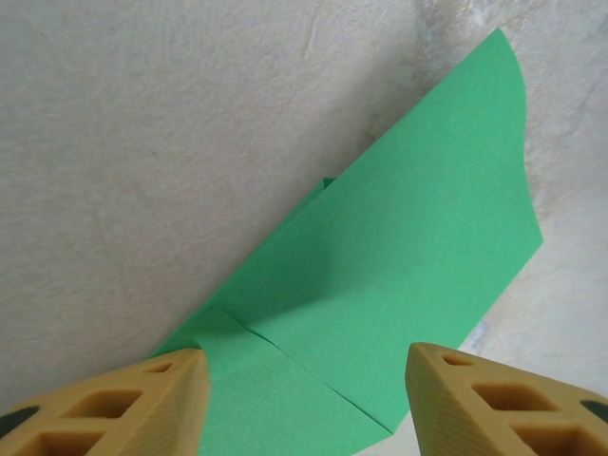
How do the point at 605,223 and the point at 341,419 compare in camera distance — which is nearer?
the point at 341,419

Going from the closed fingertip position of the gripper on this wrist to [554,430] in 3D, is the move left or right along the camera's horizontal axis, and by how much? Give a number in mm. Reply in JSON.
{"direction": "right", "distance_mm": 39}

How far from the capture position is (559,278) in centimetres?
17.9

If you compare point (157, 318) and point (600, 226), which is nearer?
point (157, 318)

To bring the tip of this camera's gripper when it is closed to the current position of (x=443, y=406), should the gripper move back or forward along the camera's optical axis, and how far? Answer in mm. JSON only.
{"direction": "back", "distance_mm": 23}

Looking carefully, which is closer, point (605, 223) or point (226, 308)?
point (226, 308)

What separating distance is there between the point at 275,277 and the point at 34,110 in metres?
0.06

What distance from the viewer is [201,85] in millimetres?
82

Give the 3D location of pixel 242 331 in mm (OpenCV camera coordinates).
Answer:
(-15, 28, 98)

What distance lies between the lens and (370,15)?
10.0 centimetres

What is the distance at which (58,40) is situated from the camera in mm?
68

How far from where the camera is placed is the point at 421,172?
0.370 ft

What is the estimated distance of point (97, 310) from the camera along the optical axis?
0.264 feet

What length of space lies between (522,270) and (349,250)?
9.9cm

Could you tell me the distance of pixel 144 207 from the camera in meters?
0.08

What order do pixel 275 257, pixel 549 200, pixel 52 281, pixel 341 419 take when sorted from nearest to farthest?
pixel 52 281 → pixel 275 257 → pixel 341 419 → pixel 549 200

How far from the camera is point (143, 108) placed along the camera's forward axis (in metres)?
0.08

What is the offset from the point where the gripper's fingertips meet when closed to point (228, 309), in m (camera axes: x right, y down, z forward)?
(-0.019, -0.013, 0.000)

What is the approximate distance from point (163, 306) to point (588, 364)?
0.813 ft

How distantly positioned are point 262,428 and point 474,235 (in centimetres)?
9.7

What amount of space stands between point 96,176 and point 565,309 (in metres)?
0.22

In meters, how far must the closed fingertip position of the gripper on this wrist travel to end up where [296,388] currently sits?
0.02

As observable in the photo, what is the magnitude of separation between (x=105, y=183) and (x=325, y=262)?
0.192ft

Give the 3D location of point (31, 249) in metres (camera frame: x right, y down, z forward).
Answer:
(-0.053, 0.005, 0.072)

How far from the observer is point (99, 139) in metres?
0.07

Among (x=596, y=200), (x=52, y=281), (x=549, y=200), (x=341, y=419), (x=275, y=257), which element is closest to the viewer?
(x=52, y=281)

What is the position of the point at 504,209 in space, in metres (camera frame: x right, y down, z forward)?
(0.077, -0.006, 0.139)
